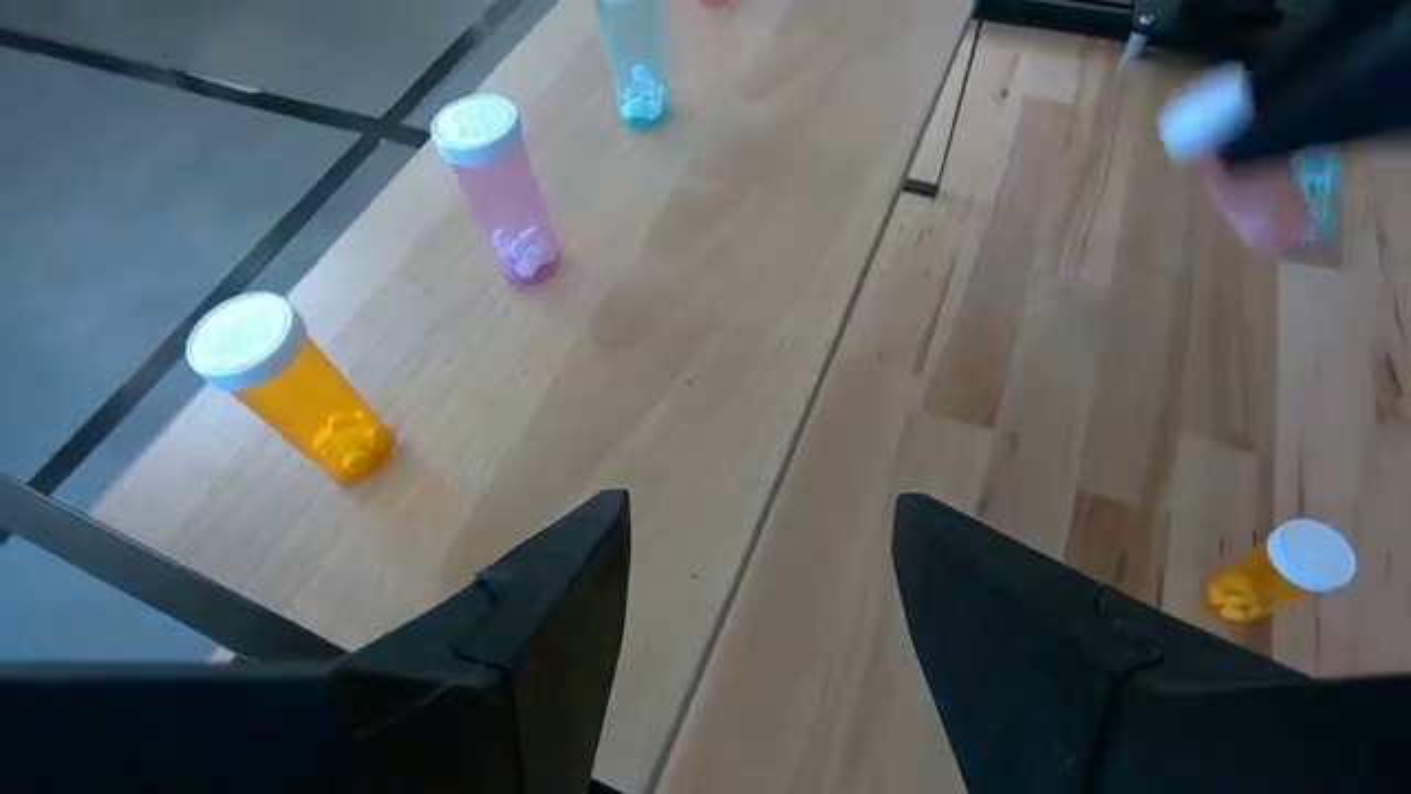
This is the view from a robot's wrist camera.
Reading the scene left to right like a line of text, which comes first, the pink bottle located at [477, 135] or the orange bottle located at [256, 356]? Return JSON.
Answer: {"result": "the orange bottle"}
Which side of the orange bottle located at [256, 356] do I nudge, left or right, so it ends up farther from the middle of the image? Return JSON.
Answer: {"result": "right"}
